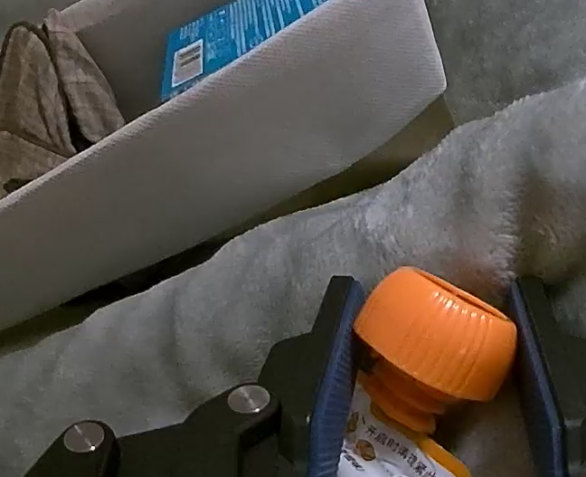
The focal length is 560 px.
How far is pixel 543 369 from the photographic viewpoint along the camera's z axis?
0.081m

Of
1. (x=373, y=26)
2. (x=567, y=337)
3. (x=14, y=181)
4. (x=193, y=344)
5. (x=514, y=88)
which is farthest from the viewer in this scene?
(x=14, y=181)

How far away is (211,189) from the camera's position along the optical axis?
0.207 meters

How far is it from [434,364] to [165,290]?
10.4cm

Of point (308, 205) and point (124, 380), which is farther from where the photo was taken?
point (308, 205)

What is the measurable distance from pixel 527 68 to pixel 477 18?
48mm

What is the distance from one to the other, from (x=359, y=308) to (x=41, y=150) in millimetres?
229

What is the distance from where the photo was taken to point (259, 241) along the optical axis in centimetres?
16.1

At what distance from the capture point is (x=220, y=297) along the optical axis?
0.152 metres

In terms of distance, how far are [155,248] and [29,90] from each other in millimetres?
120

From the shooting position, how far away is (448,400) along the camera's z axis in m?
0.096

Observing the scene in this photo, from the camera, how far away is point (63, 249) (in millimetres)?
219

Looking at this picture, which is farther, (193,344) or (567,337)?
(193,344)

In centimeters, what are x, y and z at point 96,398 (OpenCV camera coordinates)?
(-6.3, 5.0, 16.3)

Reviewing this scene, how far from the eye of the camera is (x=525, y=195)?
10.2cm

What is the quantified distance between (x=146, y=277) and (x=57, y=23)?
144 mm

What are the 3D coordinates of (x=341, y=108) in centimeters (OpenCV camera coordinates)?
(1.7, -4.6, 19.6)

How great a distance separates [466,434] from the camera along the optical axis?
0.102m

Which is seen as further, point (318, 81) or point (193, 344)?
point (318, 81)

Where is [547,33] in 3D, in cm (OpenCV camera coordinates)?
(10.6, -8.6, 20.7)

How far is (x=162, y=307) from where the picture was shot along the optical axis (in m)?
0.169

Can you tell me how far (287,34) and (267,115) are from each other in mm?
29

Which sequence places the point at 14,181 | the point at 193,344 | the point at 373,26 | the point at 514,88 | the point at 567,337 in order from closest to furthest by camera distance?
the point at 567,337 < the point at 193,344 < the point at 373,26 < the point at 514,88 < the point at 14,181
